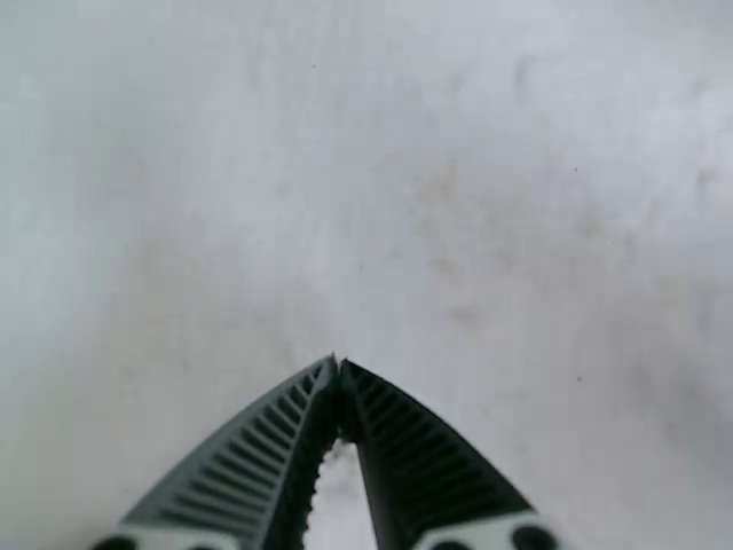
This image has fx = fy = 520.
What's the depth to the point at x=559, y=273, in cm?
approximately 15.7 centimetres
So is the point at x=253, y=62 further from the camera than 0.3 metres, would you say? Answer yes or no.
no
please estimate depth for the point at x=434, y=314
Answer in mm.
approximately 161 millimetres
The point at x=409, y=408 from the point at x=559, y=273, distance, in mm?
approximately 76 millimetres
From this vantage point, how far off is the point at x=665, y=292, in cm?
approximately 15.1 centimetres
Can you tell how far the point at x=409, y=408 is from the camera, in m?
approximately 0.107 metres
